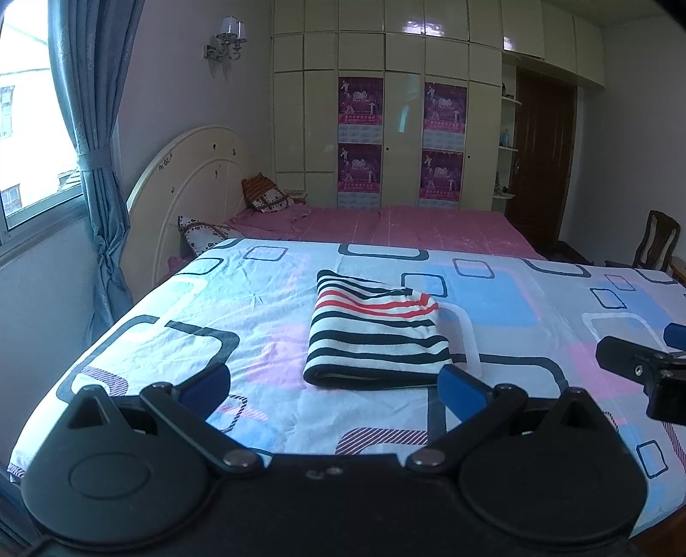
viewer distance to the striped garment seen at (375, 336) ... 45.8 centimetres
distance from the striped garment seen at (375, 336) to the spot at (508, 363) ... 23.5 centimetres
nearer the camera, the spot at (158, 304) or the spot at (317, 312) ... the spot at (317, 312)
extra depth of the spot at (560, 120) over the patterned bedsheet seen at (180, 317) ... 198.7 centimetres
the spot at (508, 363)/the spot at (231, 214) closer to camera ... the spot at (508, 363)
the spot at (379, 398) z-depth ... 41.1 centimetres
